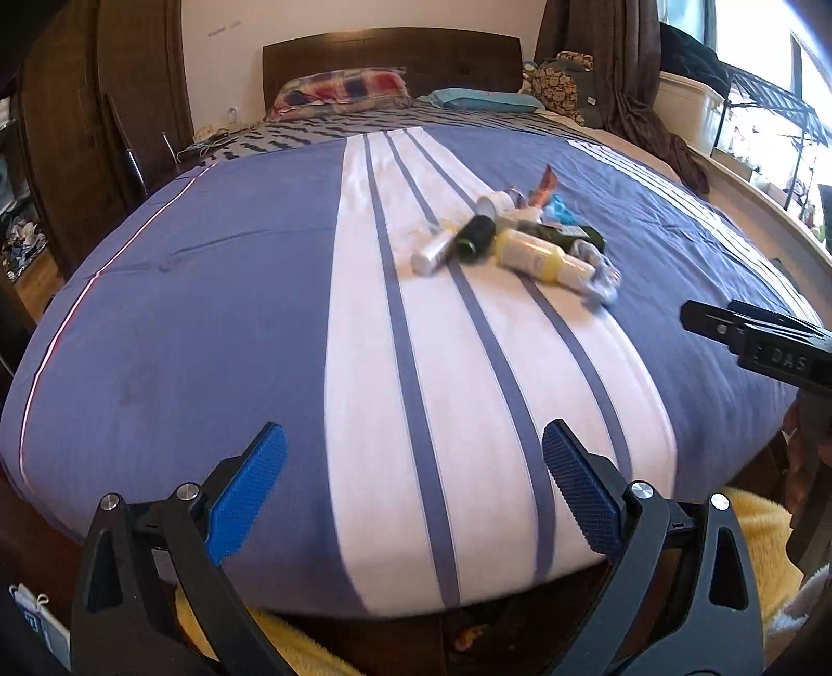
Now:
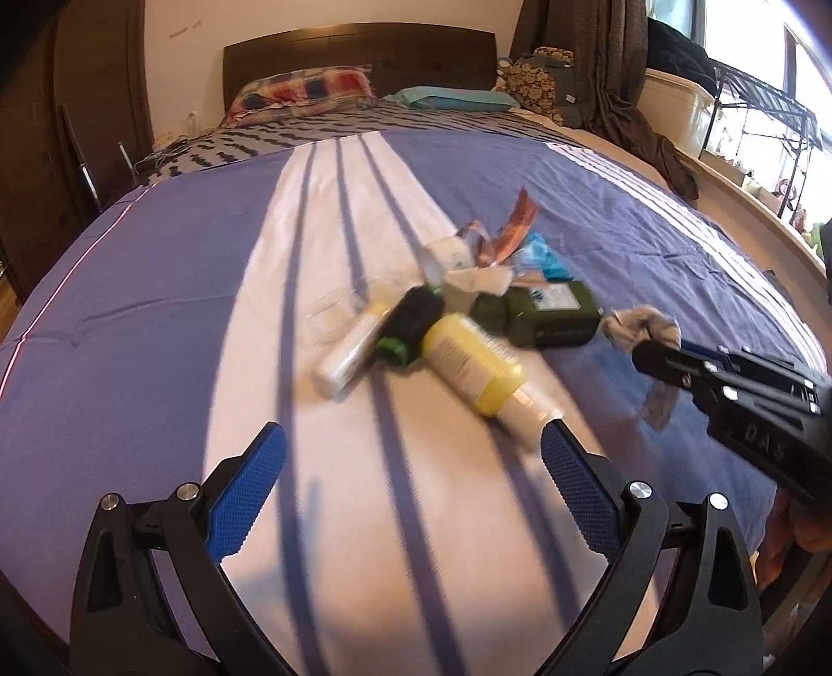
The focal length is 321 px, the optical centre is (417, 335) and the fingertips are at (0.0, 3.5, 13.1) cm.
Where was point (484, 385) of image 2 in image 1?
[541, 260]
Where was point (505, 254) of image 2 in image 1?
[537, 204]
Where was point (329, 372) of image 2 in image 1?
[426, 255]
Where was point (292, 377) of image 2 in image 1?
[394, 267]
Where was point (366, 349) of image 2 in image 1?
[448, 248]
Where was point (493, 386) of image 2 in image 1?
[548, 260]
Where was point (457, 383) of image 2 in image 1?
[517, 265]
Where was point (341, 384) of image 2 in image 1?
[433, 265]
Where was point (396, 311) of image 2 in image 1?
[465, 228]
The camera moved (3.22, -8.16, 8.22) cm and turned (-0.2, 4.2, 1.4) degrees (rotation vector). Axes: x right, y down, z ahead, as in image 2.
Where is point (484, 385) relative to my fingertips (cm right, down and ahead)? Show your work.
In image 1: (541, 260)
Lens distortion: small
With the camera's turn undone = (541, 260) rotated by (0.2, -4.2, -1.4) degrees = (513, 258)
Shift in y = 258 − 385 = -127 px
Pixels from centre = 258 − 335 = -77 px
Depth = (focal length × move down − pixels from centre × move ahead) ÷ shift = (321 × (-8.16) − (-77) × 8.22) ÷ (-127) = (-2619.36 − (-632.94)) ÷ (-127) = -1986.42 ÷ (-127) = 15.6 cm
Right of the camera = (x − centre x) × depth ÷ focal length = (484 − 417) × 15.6 ÷ 321 = 3.3 cm
Down from the camera = (y − centre y) × depth ÷ focal length = (385 − 335) × 15.6 ÷ 321 = 2.4 cm
Offset = (right, down, depth) − fingertips = (3.3, 2.4, 15.6) − (0.0, 3.5, 13.1) = (3.3, -1.1, 2.5) cm
Is that point where the fingertips would close? no
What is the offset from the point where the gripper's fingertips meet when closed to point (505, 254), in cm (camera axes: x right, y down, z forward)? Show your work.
In image 1: (537, 204)
Lens distortion: too large to triangulate
Depth by eye ≈ 24.4 cm
Right of the camera ≈ 7.0 cm
Down from the camera ≈ -6.5 cm
Offset = (right, down, depth) − fingertips = (7.0, -6.5, 24.4) − (0.0, 3.5, 13.1) = (7.0, -10.0, 11.3) cm
Is that point where the fingertips would close? no
